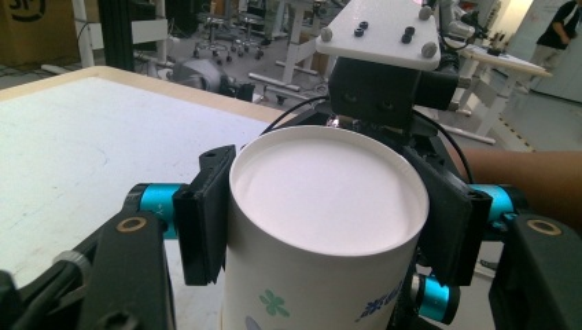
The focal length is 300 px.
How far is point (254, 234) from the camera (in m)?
0.07
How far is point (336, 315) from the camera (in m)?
0.08
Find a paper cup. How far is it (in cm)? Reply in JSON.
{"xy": [330, 202], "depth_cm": 8.2}
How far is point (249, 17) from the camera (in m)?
3.58
